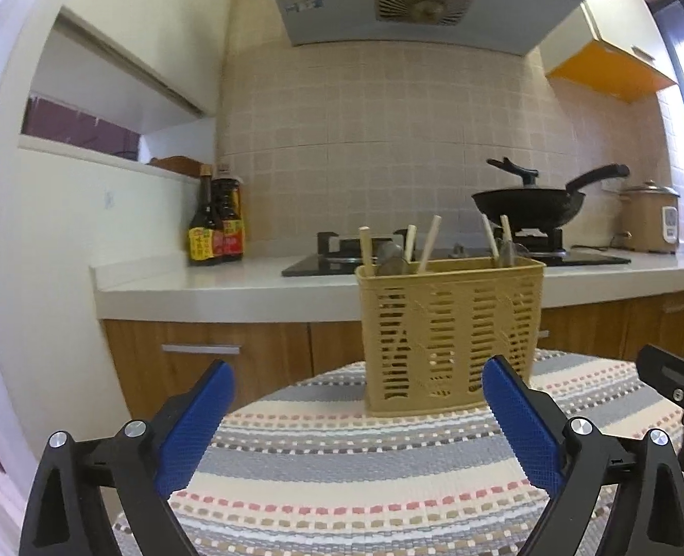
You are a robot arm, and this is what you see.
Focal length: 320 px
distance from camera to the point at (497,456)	212 mm
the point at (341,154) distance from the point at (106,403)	933 mm
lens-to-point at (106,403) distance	435 mm
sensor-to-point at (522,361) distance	286 mm
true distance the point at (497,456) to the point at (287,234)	904 mm
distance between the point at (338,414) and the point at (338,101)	961 mm
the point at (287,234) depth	1011 mm
